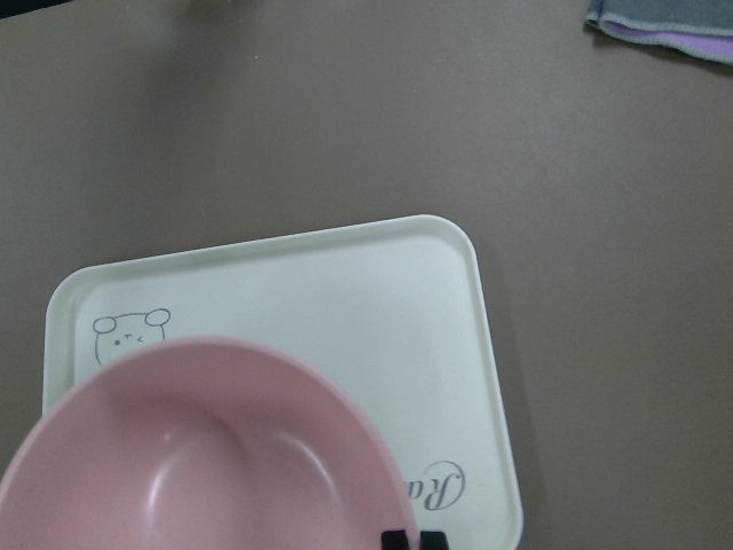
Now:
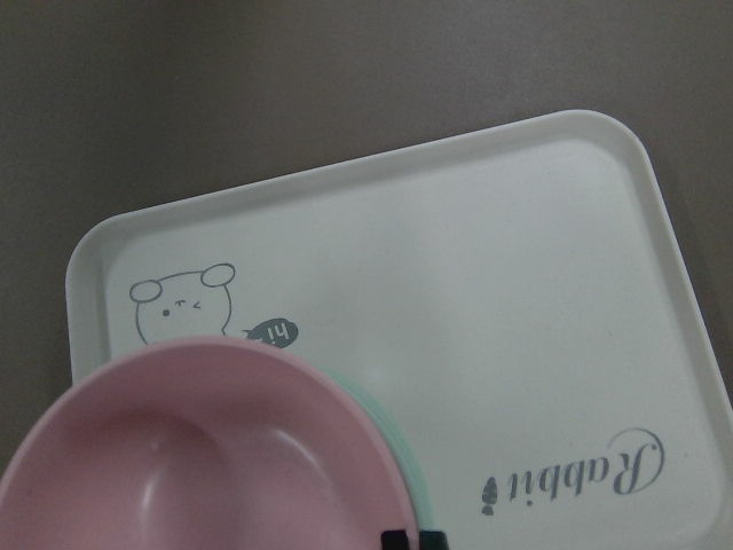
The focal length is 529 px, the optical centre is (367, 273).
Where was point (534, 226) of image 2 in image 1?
[392, 300]
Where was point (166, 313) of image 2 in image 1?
[117, 343]
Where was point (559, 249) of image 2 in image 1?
[408, 319]
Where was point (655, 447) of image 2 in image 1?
[459, 476]
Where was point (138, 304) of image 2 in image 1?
[97, 334]
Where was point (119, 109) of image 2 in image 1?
[102, 183]
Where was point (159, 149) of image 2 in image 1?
[128, 217]
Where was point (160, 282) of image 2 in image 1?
[116, 319]
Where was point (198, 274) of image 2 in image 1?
[143, 315]
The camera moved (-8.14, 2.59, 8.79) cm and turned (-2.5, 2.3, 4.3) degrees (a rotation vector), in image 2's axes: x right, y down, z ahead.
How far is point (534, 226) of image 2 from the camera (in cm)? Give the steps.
Same point in image 1: (392, 300)
Lens distortion: small
Corrected for the turn = (392, 300) rotated by (2.5, -2.3, -4.3) degrees = (372, 276)
Shift in x = 372 - 534 = -162 px
Pixels from centre = 372 - 367 = 5 px
Depth = (focal length * move right - pixels from centre * move ahead) / shift = (529 * (-8.14) - 5 * 8.79) / (-162) = (-4306.06 - 43.95) / (-162) = -4350.01 / (-162) = 26.9 cm
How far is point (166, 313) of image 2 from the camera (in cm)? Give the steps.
Same point in image 1: (117, 343)
Lens distortion: small
Corrected for the turn = (117, 343) rotated by (2.5, -2.3, -4.3) degrees = (97, 340)
Shift in x = 97 - 166 = -69 px
Pixels from centre = 97 - 367 = -270 px
Depth = (focal length * move right - pixels from centre * move ahead) / shift = (529 * (-8.14) - (-270) * 8.79) / (-69) = (-4306.06 - (-2373.3)) / (-69) = -1932.76 / (-69) = 28.0 cm
